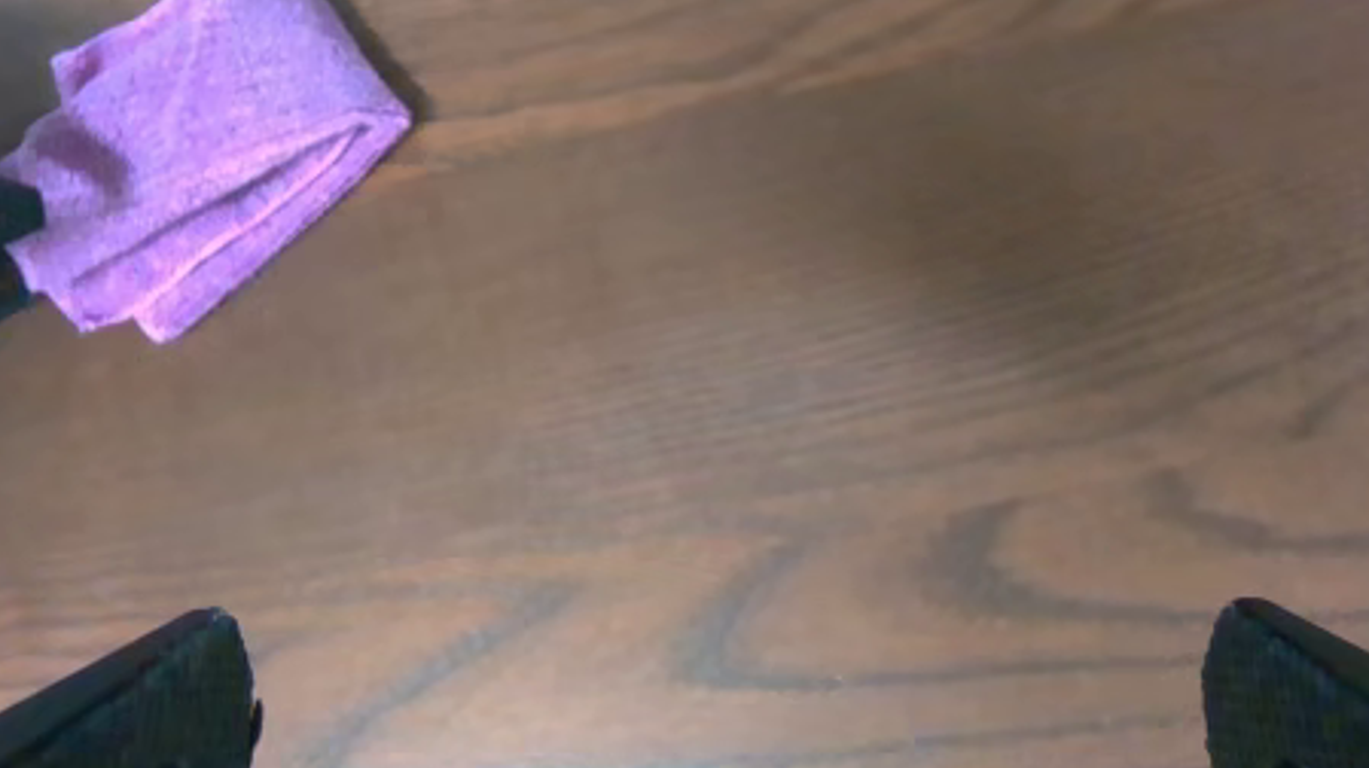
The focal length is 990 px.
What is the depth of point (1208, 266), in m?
0.361
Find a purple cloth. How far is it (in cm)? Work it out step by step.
Pixel: (227, 117)
Endpoints: (29, 285), (328, 7)
Apparent size = sqrt((328 - 29)**2 + (285 - 7)**2) = 408 px
Physical size ~ 16.5 cm
Depth = focal length * physical size / apparent size = 990 * 16.5 / 408 = 40.0 cm
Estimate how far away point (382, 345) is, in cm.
39.2
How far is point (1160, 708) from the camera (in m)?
0.317
